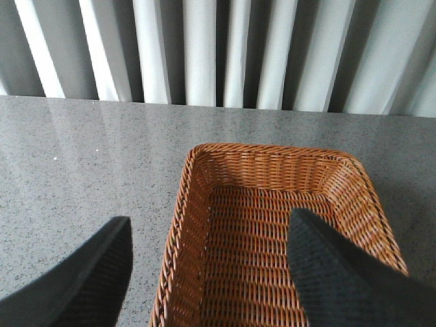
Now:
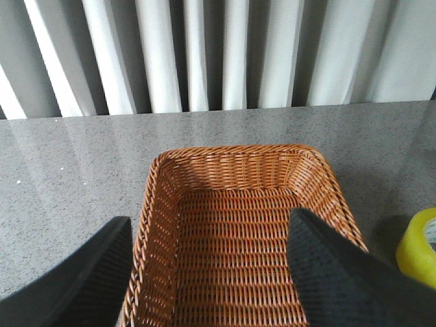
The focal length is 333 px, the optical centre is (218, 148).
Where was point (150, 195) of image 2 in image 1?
[185, 185]
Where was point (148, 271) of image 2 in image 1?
[181, 259]
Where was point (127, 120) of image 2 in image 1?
[162, 110]
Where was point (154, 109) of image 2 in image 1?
[188, 101]
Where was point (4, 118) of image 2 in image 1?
[43, 95]
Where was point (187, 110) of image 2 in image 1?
[221, 105]
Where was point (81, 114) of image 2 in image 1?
[117, 99]
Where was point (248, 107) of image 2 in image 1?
[283, 108]
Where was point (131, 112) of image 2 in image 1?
[166, 102]
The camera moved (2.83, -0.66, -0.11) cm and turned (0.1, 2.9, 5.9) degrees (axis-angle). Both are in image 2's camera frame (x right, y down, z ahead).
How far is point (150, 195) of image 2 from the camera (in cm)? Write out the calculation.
In image 1: (185, 185)
Lens distortion: small
Without the rotation = (185, 185) rotated by (-0.1, -2.9, -5.9) degrees = (172, 190)
Shift in x = 172 - 150 = 22 px
Pixels from centre = 172 - 218 = -46 px
Depth = (focal length · move right - pixels from centre · move ahead) / shift = (333 · 2.83 - (-46) · (-0.11)) / 22 = (942.39 - 5.06) / 22 = 937.33 / 22 = 42.6 cm
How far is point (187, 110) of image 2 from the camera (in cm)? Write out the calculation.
In image 1: (221, 105)
Lens distortion: small
Without the rotation = (221, 105) rotated by (-0.1, -2.9, -5.9) degrees = (200, 106)
Shift in x = 200 - 187 = 13 px
Pixels from centre = 200 - 218 = -18 px
Depth = (focal length · move right - pixels from centre · move ahead) / shift = (333 · 2.83 - (-18) · (-0.11)) / 13 = (942.39 - 1.98) / 13 = 940.41 / 13 = 72.3 cm
